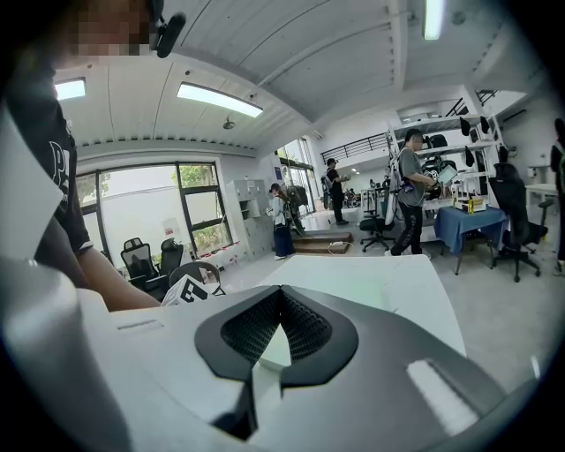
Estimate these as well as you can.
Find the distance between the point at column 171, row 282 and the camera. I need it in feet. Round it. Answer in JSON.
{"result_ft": 4}
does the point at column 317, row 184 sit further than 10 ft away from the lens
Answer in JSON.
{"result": true}
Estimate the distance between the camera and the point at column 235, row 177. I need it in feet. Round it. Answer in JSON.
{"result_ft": 11}
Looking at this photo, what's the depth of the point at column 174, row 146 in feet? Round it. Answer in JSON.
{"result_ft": 7}
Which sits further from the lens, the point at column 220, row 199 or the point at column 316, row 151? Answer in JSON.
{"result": "point at column 316, row 151"}
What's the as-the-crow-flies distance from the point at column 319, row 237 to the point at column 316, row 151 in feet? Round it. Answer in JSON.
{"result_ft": 14}
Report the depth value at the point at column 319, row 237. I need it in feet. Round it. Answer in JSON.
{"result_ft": 9}
